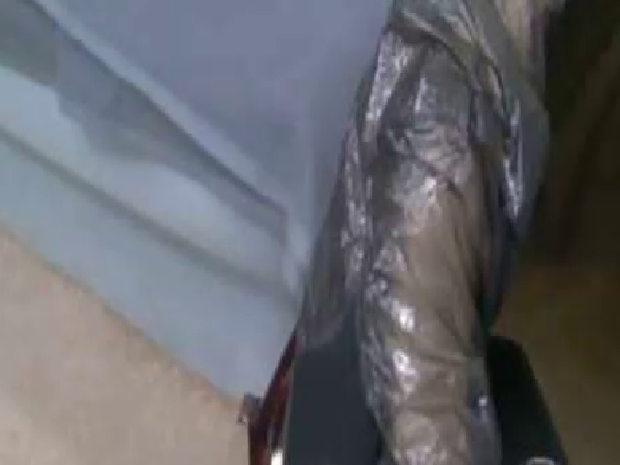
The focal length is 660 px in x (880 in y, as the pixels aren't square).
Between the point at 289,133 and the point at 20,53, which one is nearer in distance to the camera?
the point at 289,133

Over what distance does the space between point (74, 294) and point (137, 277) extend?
153 mm

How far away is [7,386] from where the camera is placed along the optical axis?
0.68 m

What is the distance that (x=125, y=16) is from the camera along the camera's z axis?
424mm

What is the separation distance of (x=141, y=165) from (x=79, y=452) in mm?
275

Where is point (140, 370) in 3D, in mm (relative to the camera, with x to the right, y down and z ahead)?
(-173, 107, 672)

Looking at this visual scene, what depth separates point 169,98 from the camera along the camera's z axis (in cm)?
40.5

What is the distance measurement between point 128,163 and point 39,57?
8.4 centimetres

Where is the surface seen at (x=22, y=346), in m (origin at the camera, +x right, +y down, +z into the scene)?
(-0.305, 0.092, 0.702)

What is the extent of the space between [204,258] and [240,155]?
14.0 cm

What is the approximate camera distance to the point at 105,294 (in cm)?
70.4

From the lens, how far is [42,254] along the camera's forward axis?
2.502ft

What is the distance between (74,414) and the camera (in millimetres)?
650

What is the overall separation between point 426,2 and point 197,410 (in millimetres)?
548

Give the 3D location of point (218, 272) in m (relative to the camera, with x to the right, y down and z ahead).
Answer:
(-0.070, 0.024, 0.512)

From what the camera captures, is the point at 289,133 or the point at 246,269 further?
the point at 246,269

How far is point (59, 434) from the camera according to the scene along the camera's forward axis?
63.7 cm

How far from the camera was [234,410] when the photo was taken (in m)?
0.63

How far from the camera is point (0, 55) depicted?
1.682ft

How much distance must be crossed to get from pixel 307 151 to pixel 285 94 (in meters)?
0.03
